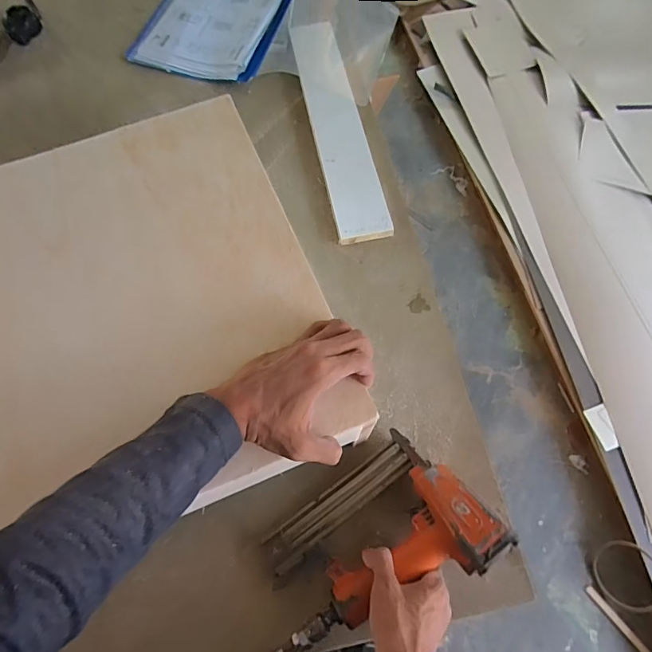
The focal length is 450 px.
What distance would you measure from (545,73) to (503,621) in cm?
181.2

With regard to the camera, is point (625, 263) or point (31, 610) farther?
point (625, 263)

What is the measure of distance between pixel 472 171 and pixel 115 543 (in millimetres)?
1639

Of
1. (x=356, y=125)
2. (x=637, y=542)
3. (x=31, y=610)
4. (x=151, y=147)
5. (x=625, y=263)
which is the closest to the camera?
(x=31, y=610)

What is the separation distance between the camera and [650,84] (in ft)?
5.43

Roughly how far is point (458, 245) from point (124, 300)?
131.8 cm

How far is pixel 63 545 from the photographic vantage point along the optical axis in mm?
280

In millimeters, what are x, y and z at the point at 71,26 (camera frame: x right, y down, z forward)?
(-465, -547, 815)

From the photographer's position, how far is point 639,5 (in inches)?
63.08

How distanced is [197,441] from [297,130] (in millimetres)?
579

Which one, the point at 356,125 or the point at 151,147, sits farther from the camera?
the point at 356,125

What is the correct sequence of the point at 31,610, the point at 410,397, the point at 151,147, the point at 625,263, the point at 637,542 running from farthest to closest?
the point at 625,263
the point at 637,542
the point at 410,397
the point at 151,147
the point at 31,610

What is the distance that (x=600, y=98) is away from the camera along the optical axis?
1702mm

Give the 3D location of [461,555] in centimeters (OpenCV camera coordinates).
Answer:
(14.0, 23.9, 46.4)

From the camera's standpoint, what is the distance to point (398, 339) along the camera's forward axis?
61.5 cm

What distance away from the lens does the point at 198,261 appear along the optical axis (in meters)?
0.48

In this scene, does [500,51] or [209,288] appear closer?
[209,288]

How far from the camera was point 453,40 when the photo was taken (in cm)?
174.7

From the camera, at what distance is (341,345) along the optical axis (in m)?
0.40

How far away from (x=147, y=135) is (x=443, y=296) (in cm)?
113.4

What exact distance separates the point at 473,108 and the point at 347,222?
131.3cm

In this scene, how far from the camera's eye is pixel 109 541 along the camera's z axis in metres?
0.30

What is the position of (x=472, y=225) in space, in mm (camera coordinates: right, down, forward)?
(515, -352, 1572)
